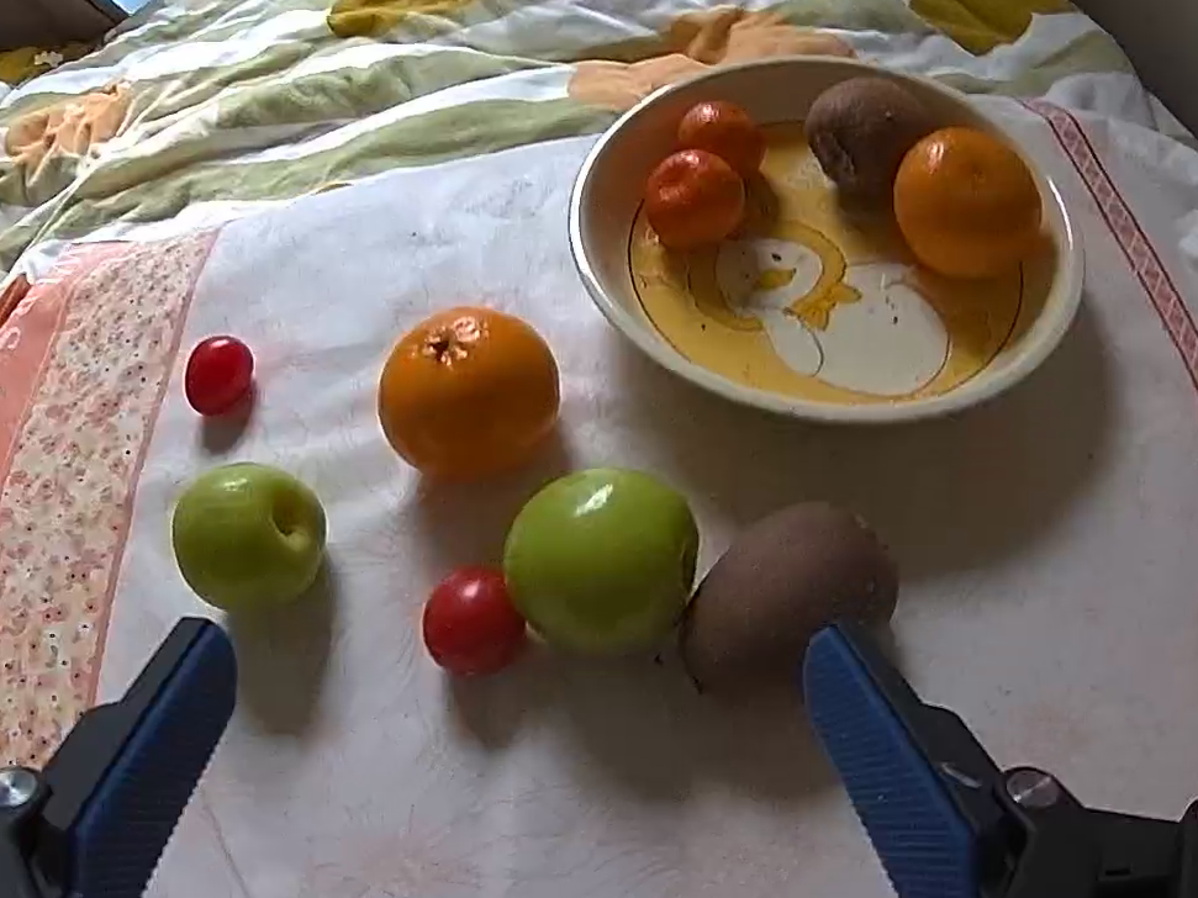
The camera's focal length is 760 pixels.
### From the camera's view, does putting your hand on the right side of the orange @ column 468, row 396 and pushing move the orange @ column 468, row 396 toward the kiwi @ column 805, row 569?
no

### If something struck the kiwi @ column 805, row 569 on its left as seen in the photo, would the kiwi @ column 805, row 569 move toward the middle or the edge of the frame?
the edge

